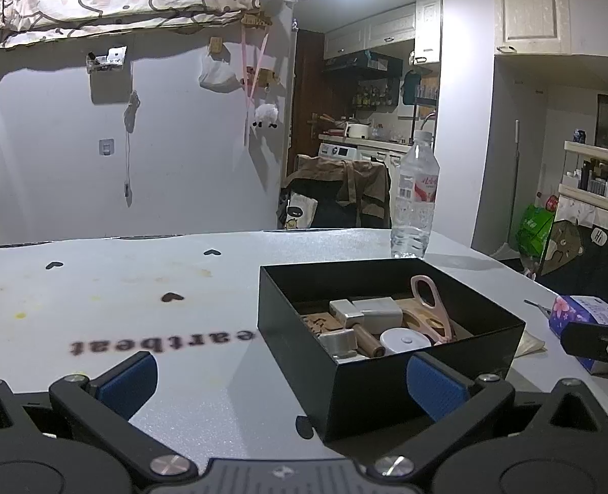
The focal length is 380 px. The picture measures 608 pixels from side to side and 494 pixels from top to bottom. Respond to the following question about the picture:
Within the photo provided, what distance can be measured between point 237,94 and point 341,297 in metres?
1.098

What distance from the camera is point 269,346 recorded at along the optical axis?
0.356 meters

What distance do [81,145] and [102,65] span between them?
293 mm

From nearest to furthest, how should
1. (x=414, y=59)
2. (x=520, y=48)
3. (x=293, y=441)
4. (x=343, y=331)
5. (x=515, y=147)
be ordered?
(x=293, y=441) < (x=343, y=331) < (x=520, y=48) < (x=515, y=147) < (x=414, y=59)

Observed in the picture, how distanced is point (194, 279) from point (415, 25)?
2.392 m

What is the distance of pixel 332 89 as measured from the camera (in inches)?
139.80

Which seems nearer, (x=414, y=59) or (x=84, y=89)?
(x=84, y=89)

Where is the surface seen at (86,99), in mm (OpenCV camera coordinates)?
(-740, -521, 1087)

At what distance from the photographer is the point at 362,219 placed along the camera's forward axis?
4.948ft

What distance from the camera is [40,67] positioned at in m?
0.970

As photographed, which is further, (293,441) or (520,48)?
(520,48)

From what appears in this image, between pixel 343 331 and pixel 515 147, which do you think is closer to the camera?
pixel 343 331

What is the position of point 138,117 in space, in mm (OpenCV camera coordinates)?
(-569, -459, 1185)

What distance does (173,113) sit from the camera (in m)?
1.226

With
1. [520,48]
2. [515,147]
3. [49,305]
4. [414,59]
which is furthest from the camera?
[414,59]

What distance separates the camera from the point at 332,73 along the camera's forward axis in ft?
11.130

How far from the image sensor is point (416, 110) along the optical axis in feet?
9.371

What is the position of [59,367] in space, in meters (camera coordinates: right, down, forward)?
(-0.217, 0.106, 0.275)

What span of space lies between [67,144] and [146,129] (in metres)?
0.293

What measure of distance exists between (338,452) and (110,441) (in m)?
0.211

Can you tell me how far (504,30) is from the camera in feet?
4.834

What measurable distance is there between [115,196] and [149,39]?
0.576 m

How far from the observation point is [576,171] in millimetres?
1384
